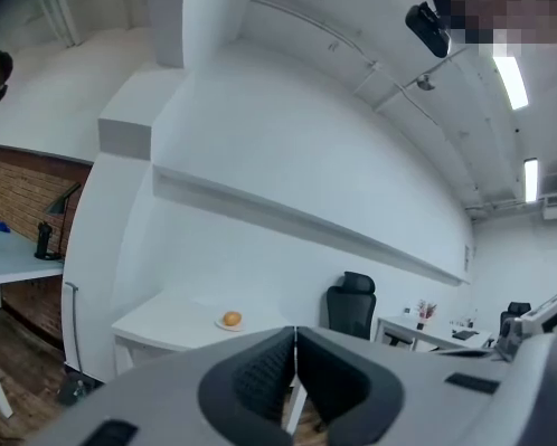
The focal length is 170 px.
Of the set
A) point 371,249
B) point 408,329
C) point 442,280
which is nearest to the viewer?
point 408,329

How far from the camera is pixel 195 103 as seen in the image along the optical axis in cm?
102.4

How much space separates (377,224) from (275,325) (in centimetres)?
120.5

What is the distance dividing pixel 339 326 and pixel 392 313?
0.93 m

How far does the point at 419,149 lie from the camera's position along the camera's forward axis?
202.3cm

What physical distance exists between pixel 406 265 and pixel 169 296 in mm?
2340

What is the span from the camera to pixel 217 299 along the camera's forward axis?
1.01 meters

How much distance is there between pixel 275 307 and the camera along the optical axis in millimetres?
1114

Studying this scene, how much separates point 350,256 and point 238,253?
95.6cm

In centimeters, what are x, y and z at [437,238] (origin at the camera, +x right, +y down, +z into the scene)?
(228.7, 16.2, 182.0)

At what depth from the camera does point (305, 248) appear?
1265 millimetres

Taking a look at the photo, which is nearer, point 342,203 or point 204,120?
point 204,120

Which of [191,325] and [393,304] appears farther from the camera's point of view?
[393,304]

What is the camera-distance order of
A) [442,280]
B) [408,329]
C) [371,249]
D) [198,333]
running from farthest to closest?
[442,280] > [371,249] > [408,329] > [198,333]

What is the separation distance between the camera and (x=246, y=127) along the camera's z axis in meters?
1.11

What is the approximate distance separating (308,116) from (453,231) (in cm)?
316.7

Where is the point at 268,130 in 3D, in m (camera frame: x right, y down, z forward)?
(-0.077, -0.671, 1.168)

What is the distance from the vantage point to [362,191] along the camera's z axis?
4.508 feet

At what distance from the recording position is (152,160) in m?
0.87

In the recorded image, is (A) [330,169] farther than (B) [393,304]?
No

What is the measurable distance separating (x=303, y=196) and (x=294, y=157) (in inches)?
11.86

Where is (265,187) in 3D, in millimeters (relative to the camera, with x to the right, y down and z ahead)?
(-83, -228, 1080)

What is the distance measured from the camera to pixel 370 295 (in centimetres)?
126.4
